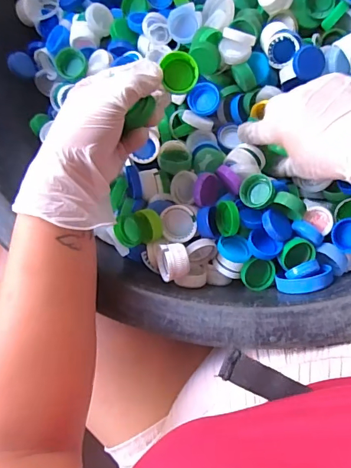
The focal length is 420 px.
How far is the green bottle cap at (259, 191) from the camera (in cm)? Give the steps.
Edge pixels: (239, 192), (275, 192)
Real span ≈ 3.3 cm
Span in pixels = 275 - 239 = 36 px
Distance = focal length * real span / span in pixels = 420 * 3.3 / 36 = 38.5 cm
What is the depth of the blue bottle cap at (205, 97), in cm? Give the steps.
Edge pixels: (204, 81), (204, 116)
Real span ≈ 3.5 cm
Span in pixels = 116 - 81 = 35 px
Distance = focal length * real span / span in pixels = 420 * 3.5 / 35 = 42.0 cm
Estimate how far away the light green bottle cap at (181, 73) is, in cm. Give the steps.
Edge pixels: (179, 50), (179, 95)
Real span ≈ 3.6 cm
Span in pixels = 95 - 50 = 45 px
Distance = focal length * real span / span in pixels = 420 * 3.6 / 45 = 33.6 cm
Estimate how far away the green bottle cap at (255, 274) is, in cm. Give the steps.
Edge pixels: (239, 274), (275, 274)
Real span ≈ 3.2 cm
Span in pixels = 275 - 239 = 36 px
Distance = focal length * real span / span in pixels = 420 * 3.2 / 36 = 37.3 cm
